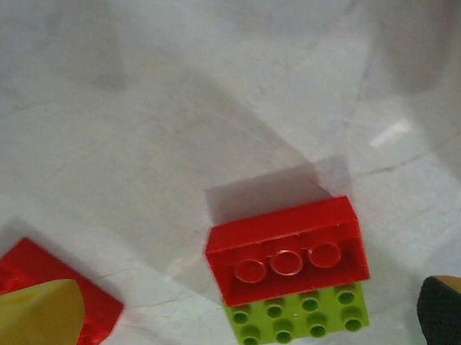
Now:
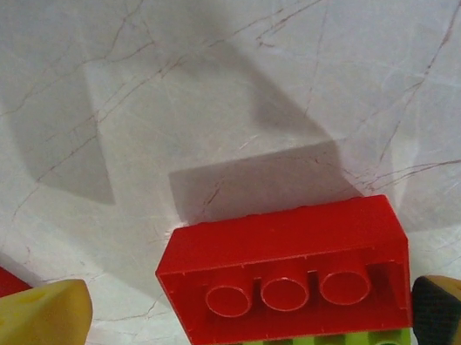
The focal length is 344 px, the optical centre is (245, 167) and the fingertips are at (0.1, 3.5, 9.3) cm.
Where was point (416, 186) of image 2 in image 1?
[358, 189]
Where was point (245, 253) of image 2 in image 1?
[261, 235]
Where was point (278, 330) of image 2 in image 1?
[283, 290]
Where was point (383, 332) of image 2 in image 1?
[347, 285]
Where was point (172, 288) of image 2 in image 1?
[214, 263]
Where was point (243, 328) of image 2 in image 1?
[259, 291]
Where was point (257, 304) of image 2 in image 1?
[268, 273]
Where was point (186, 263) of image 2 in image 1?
[224, 244]
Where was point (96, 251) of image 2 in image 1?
[143, 250]
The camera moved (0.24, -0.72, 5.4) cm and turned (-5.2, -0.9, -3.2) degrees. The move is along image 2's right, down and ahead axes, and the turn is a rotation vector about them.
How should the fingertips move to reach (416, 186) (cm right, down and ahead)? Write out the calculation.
Same point in image 1: (358, 189)
Lens distortion: small
Corrected for the turn = (358, 189) rotated by (5.2, 0.9, 3.2) degrees = (363, 164)
Parallax in x = 363 - 416 = -53 px
Pixels from centre = 363 - 245 = 118 px
Depth = (focal length × move right - pixels from centre × move ahead) / parallax = (344 × 0.24 - 118 × 5.4) / (-53) = (82.56 - 637.2) / (-53) = -554.64 / (-53) = 10.5 cm
Right of the camera = (x - centre x) × depth / focal length = (416 - 245) × 10.5 / 344 = 5.2 cm
Down from the camera = (y - centre y) × depth / focal length = (186 - 167) × 10.5 / 344 = 0.6 cm
From the fingertips = (right, down, depth) - fingertips = (5.2, 0.6, 10.5) - (0.1, 3.5, 9.3) = (5.1, -2.9, 1.2) cm
Between the fingers? no
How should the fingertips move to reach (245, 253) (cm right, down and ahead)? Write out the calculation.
Same point in image 1: (261, 235)
Lens distortion: small
Corrected for the turn = (261, 235) rotated by (5.2, 0.9, 3.2) degrees = (263, 204)
Parallax in y = 204 - 253 = -49 px
Pixels from centre = 204 - 167 = 37 px
Depth = (focal length × move down - pixels from centre × move ahead) / parallax = (344 × (-0.72) - 37 × 5.4) / (-49) = (-247.68 - 199.8) / (-49) = -447.48 / (-49) = 9.1 cm
Right of the camera = (x - centre x) × depth / focal length = (245 - 245) × 9.1 / 344 = 0.0 cm
Down from the camera = (y - centre y) × depth / focal length = (253 - 167) × 9.1 / 344 = 2.3 cm
From the fingertips = (right, down, depth) - fingertips = (0.0, 2.3, 9.1) - (0.1, 3.5, 9.3) = (-0.1, -1.2, -0.2) cm
Between the fingers? maybe
